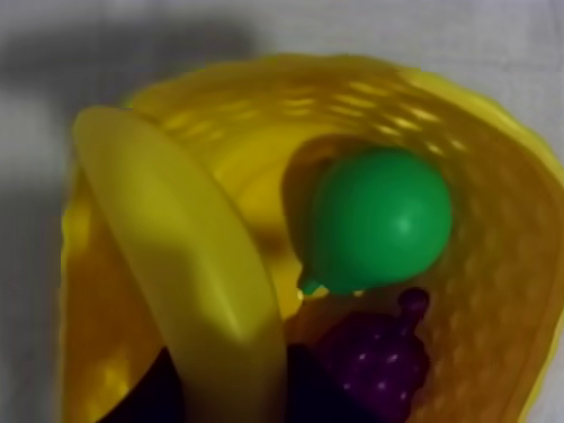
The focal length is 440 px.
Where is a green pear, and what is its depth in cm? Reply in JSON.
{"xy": [375, 219], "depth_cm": 18.3}
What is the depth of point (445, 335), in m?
0.200
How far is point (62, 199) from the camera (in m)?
0.263
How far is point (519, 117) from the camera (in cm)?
22.0
